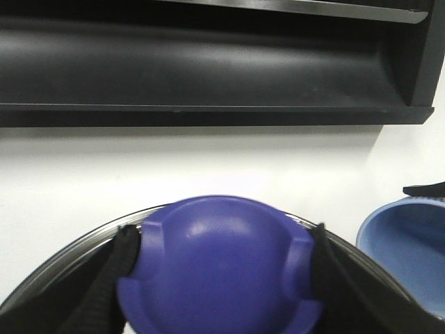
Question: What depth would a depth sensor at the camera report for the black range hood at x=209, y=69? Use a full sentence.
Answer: As far as I can tell, the black range hood at x=209, y=69 is 38.0 cm from the camera.

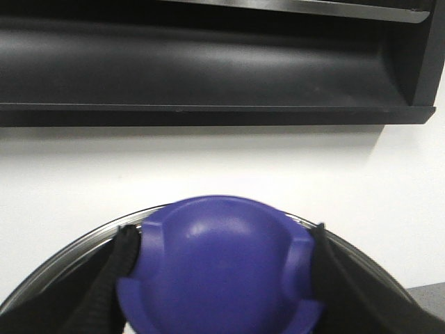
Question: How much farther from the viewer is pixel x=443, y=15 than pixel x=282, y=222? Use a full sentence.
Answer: The distance from the camera to pixel x=443, y=15 exceeds that to pixel x=282, y=222 by 28.0 cm.

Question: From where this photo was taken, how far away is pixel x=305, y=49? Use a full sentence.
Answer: The camera is separated from pixel x=305, y=49 by 41.7 cm.

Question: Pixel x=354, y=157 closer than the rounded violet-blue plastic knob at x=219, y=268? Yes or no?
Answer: No

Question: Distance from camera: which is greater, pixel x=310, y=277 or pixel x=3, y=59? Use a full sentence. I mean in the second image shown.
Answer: From the camera's viewpoint, the farther of pixel x=310, y=277 and pixel x=3, y=59 is pixel x=3, y=59.

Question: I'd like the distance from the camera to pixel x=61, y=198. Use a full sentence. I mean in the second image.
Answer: Pixel x=61, y=198 lies at roughly 39.9 cm from the camera.

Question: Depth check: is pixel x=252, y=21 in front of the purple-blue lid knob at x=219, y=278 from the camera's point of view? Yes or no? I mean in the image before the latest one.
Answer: No

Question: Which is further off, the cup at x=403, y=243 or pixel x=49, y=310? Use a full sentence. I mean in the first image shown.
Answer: When the cup at x=403, y=243 and pixel x=49, y=310 are compared by camera distance, the farther is the cup at x=403, y=243.

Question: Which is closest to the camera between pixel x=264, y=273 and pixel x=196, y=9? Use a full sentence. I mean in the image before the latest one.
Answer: Of pixel x=264, y=273 and pixel x=196, y=9, the shallower in depth is pixel x=264, y=273.

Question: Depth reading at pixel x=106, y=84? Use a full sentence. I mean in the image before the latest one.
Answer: From where the picture was taken, pixel x=106, y=84 is about 34.7 cm away.

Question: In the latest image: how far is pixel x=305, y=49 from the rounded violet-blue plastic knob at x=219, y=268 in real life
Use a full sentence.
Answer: In the real scene, the rounded violet-blue plastic knob at x=219, y=268 and pixel x=305, y=49 are separated by 36.2 cm, point to point.

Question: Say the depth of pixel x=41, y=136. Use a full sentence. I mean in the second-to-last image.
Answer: The z-distance from the camera to pixel x=41, y=136 is 38.1 cm.

